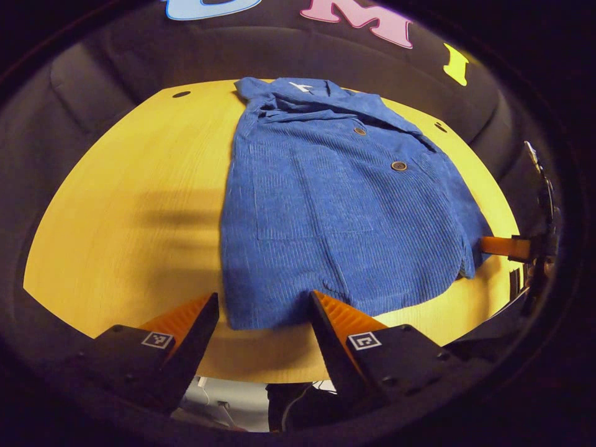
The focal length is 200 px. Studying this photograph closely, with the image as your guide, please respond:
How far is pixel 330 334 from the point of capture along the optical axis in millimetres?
92

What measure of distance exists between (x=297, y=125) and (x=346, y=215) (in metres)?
0.20

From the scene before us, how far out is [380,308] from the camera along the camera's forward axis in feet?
0.52

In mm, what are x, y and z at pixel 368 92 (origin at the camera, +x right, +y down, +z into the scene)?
(272, -508, 514)

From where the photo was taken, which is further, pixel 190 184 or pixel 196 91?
pixel 196 91

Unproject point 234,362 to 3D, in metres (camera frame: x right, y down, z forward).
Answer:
(-0.045, 0.130, 0.120)

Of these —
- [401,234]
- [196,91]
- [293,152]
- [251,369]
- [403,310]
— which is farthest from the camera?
[196,91]

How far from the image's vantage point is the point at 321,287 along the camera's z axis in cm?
16.4

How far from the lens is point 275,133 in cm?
27.5

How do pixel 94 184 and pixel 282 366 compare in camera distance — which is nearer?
pixel 282 366

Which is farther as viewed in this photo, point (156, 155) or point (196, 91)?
point (196, 91)

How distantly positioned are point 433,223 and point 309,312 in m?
0.18

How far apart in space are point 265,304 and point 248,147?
22.0cm

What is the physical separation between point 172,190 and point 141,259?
102 millimetres

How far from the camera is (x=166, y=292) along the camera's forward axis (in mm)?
141

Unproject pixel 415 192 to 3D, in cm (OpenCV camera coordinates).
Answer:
(15.9, -4.7, 22.9)

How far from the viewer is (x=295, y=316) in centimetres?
14.8

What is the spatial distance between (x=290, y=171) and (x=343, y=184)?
6.6 centimetres

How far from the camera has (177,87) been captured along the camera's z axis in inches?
16.89

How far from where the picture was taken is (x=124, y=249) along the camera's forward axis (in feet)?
0.49

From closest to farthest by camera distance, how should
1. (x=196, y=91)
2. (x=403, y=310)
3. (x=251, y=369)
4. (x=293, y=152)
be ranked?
(x=251, y=369) → (x=403, y=310) → (x=293, y=152) → (x=196, y=91)

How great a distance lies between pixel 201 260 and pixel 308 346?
13.0cm

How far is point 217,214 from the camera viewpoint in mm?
191
